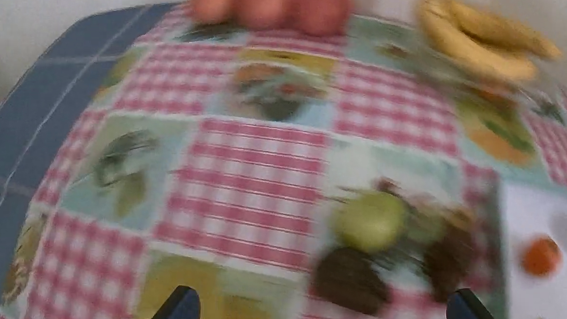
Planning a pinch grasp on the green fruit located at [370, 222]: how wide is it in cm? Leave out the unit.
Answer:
4.6
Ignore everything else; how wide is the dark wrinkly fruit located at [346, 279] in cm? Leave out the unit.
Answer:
3.6
